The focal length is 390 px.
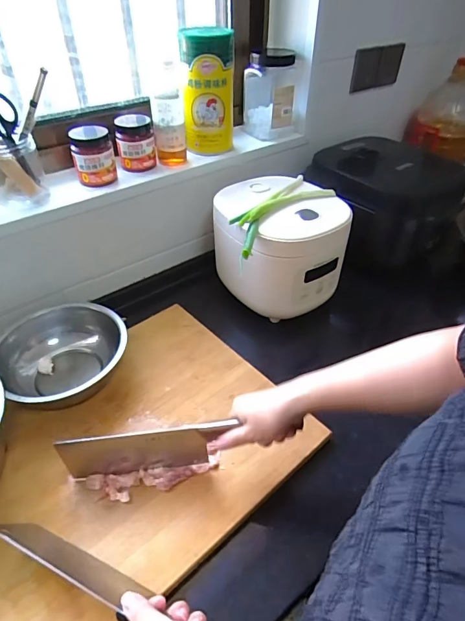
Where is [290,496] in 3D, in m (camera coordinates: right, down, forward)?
(0.078, 0.250, 0.531)

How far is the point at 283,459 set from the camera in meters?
0.538

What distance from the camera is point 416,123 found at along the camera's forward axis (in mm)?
1112

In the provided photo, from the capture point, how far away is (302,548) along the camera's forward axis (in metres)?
0.475

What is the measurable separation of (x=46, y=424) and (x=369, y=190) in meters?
0.689

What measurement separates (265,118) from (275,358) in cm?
50.3

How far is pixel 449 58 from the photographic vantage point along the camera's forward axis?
1098 mm

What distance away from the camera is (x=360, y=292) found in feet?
2.742

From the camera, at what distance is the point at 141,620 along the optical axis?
32.7cm

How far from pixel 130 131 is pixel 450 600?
73.4 centimetres

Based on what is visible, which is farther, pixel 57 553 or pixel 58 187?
pixel 58 187

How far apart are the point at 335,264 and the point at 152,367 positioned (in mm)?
366

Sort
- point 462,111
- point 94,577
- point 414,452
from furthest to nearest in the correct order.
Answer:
1. point 462,111
2. point 94,577
3. point 414,452

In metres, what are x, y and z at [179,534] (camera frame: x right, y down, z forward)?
(-0.063, 0.267, 0.472)

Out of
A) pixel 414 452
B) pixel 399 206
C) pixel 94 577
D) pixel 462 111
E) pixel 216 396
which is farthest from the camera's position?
pixel 462 111

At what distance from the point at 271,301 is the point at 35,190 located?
1.448ft

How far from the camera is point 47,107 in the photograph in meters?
1.833

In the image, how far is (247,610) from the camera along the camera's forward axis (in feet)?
1.413

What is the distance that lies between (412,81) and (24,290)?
106.6 centimetres

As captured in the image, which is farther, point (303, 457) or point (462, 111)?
point (462, 111)

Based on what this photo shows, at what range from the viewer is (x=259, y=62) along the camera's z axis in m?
0.779

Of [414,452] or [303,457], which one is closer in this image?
[414,452]

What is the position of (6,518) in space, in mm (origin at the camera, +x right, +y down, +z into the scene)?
(-276, 254, 482)
